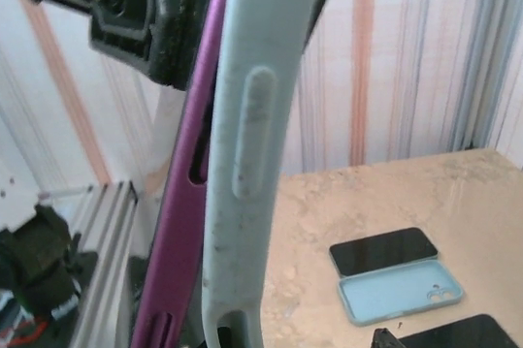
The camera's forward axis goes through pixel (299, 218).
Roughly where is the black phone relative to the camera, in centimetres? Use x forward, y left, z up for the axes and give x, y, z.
54.9, -12.2, -4.9
